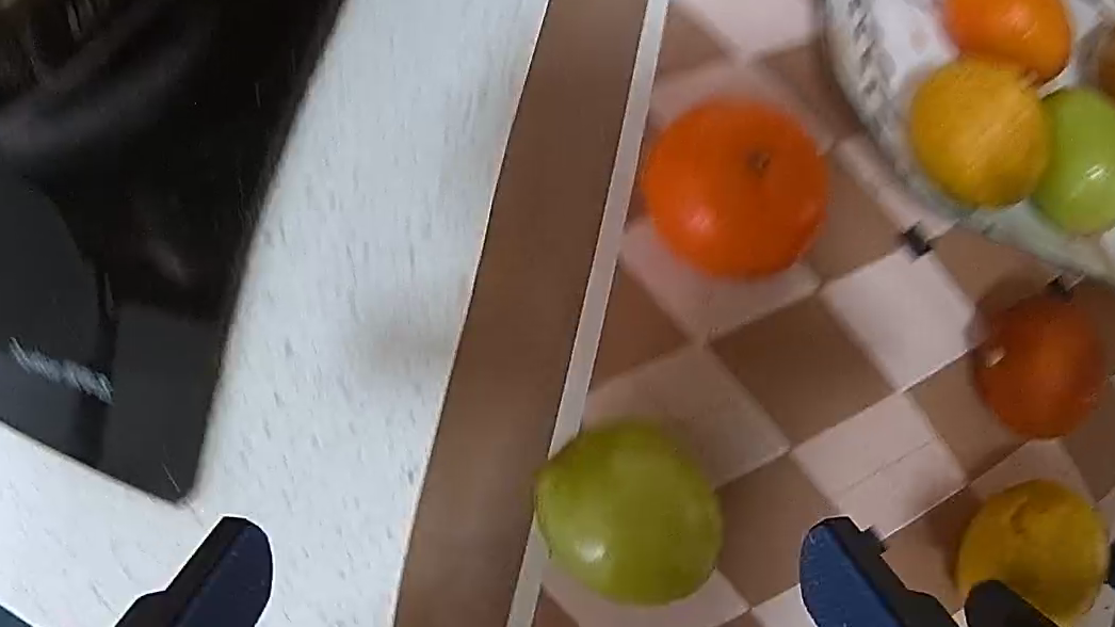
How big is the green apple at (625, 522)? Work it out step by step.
Real size ≈ 4.8 cm
Endpoints: (573, 575), (689, 459)
Size in the image = √((689 − 573)² + (575 − 459)²) = 164 px
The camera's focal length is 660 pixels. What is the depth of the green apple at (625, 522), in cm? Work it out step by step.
Distance = focal length × real size ÷ size in the image = 660 × 4.8 ÷ 164 = 19.3 cm
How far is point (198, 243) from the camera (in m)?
0.240
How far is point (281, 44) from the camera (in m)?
0.249
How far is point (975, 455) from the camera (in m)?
0.217
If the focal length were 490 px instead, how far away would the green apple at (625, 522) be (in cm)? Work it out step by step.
Distance = focal length × real size ÷ size in the image = 490 × 4.8 ÷ 164 = 14.3 cm
